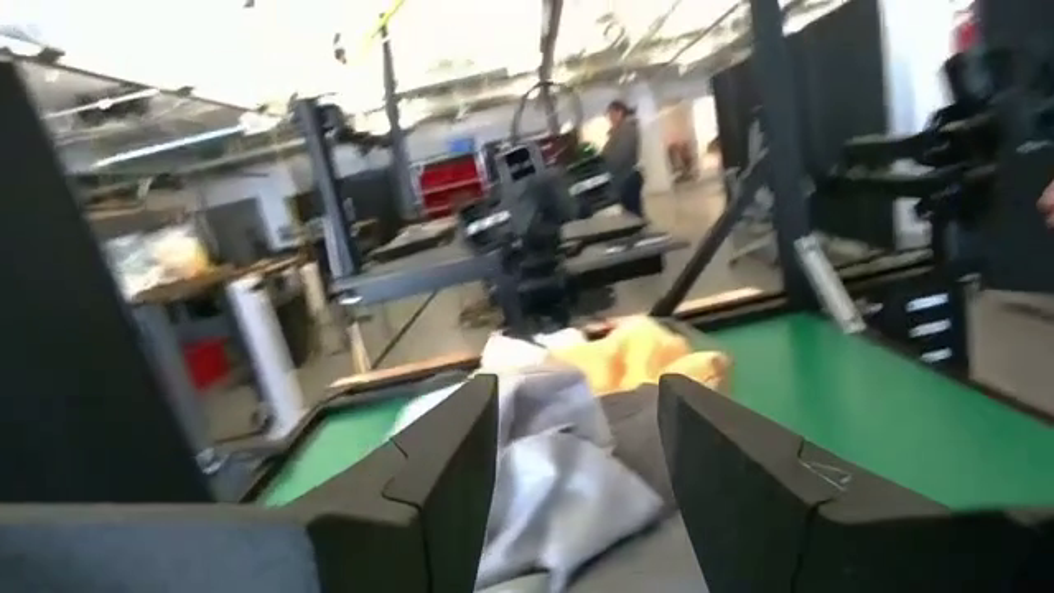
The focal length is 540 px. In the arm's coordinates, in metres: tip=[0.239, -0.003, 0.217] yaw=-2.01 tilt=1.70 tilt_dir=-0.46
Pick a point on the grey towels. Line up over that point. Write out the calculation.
Grey towels: at (544, 445)
Going straight down, the gripper lands: below the picture
Gap right in the picture: about -0.021 m
Gap up in the picture: about 0.117 m
Picture right, in the arm's axes = (cos(yaw), sin(yaw)) = (cos(-2.01), sin(-2.01)) = (-0.425, -0.905)
Picture up, in the arm's axes = (-sin(yaw), cos(yaw)) = (0.905, -0.425)
Move = gap right * picture right + gap up * picture up = -0.021 * (-0.425, -0.905) + 0.117 * (0.905, -0.425) = (0.115, -0.031) m
Target = tip + move = (0.239, -0.003) + (0.115, -0.031) = (0.354, -0.034) m
Length of the move = sqrt(0.115^2 + (-0.031)^2) = 0.119 m
Lined up before the move (within 0.02 m)? 0.119 >= 0.02, so no
